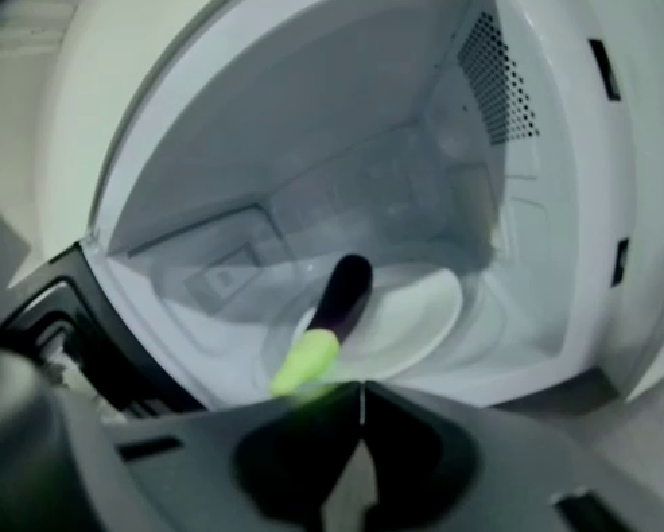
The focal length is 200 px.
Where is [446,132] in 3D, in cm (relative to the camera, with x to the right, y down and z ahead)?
(9.4, -11.8, 14.3)

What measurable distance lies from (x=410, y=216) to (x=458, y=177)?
0.414 ft

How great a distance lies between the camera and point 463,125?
10.6cm

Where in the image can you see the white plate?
(427, 321)

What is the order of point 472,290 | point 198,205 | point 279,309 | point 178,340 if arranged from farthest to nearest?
point 279,309 → point 198,205 → point 178,340 → point 472,290

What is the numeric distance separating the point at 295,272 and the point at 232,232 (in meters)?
0.13

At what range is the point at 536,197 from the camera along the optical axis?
0.06 meters

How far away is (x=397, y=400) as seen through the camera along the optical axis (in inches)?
2.73

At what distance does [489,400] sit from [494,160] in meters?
0.14

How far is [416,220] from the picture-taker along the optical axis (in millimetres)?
280

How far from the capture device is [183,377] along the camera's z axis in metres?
0.16

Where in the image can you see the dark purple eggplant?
[338,298]

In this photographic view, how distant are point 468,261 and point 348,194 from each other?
0.651 ft

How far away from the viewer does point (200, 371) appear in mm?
168

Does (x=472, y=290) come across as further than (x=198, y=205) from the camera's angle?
No

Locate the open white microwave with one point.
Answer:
(559, 146)

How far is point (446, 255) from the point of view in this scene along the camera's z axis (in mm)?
212

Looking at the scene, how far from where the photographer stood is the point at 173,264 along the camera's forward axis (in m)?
0.19

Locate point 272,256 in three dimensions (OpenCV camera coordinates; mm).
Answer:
(-100, -16, 343)

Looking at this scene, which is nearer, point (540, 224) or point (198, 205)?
point (540, 224)
